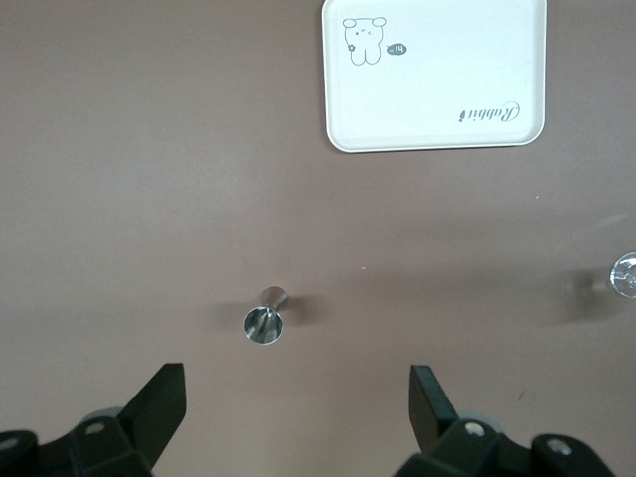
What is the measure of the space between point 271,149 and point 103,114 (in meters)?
0.245

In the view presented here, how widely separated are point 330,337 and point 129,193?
1.197ft

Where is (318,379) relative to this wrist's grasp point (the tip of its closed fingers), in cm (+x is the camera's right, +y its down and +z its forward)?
(0.6, 14.8, 42.8)

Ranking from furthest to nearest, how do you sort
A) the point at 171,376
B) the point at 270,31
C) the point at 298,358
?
1. the point at 298,358
2. the point at 270,31
3. the point at 171,376

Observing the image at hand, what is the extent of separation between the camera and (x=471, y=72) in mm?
540

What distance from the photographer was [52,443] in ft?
0.353

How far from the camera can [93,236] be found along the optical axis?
56.5 centimetres

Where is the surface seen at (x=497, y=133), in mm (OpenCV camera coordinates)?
(253, -157, 549)

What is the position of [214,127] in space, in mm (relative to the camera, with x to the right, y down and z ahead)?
(-153, -164, 548)

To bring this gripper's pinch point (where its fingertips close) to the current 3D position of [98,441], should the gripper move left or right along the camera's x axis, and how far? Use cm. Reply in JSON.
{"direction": "left", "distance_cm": 4.8}

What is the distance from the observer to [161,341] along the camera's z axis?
584mm

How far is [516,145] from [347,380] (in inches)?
16.89

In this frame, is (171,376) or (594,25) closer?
(171,376)

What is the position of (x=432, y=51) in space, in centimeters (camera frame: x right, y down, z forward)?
(15.7, -26.9, 53.7)

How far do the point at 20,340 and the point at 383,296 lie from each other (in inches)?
21.92

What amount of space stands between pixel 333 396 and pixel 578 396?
1.264 ft

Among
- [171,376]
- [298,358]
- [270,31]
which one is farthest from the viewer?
[298,358]

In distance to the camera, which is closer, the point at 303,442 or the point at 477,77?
the point at 477,77

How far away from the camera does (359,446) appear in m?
0.605

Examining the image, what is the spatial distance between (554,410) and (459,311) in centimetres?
22.6

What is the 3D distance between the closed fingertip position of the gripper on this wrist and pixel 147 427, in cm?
6.2

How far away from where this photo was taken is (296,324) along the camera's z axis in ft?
1.911

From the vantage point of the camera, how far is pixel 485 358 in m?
0.590

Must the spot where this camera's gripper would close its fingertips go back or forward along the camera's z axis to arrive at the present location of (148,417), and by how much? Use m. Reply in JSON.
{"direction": "back", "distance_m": 0.044}

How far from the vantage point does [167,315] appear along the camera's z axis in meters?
0.580

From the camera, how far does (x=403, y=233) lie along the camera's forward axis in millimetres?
567
